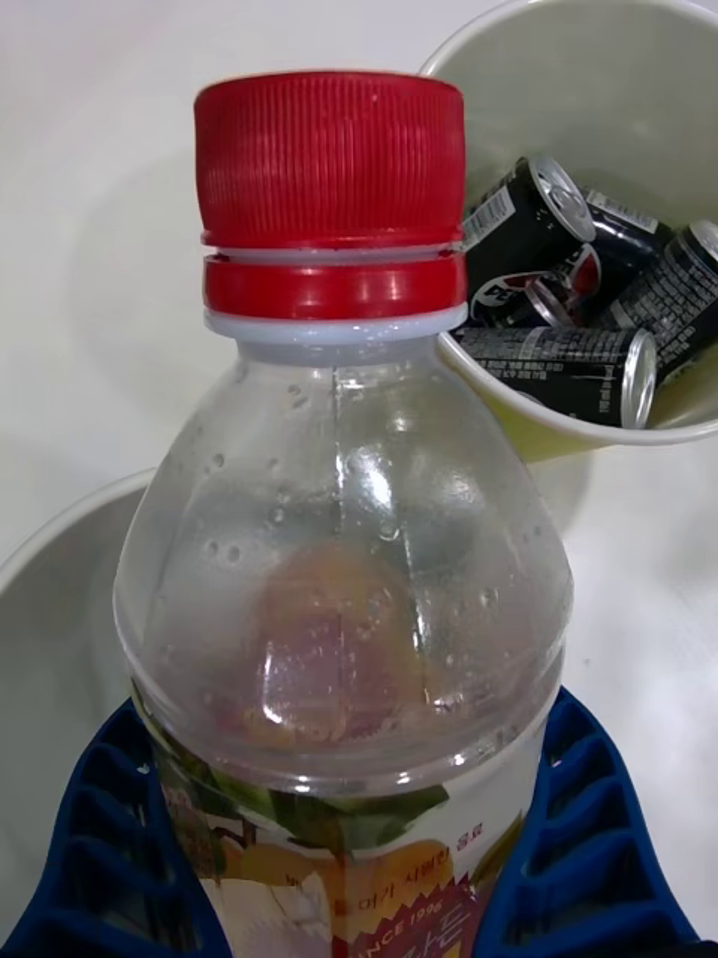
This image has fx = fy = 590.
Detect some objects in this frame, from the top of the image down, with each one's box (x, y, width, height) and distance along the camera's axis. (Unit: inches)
- white bucket: [422, 0, 296, 461], 12.1 in
- black can: [464, 156, 131, 164], 11.9 in
- black can: [582, 189, 93, 127], 12.7 in
- black can: [600, 220, 118, 160], 11.3 in
- black can: [501, 280, 72, 48], 12.6 in
- black can: [456, 328, 201, 102], 10.4 in

